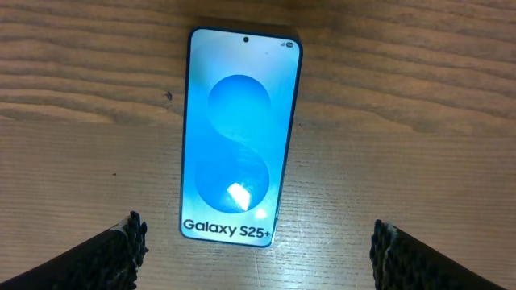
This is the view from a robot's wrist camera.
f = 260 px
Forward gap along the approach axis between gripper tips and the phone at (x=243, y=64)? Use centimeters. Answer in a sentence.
The gripper's remaining advance to be level with the phone at (x=243, y=64) is 10.7 cm.
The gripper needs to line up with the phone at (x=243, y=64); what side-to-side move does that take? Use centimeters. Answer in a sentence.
The lateral shift required before the jaws line up with the phone at (x=243, y=64) is 1.1 cm left.
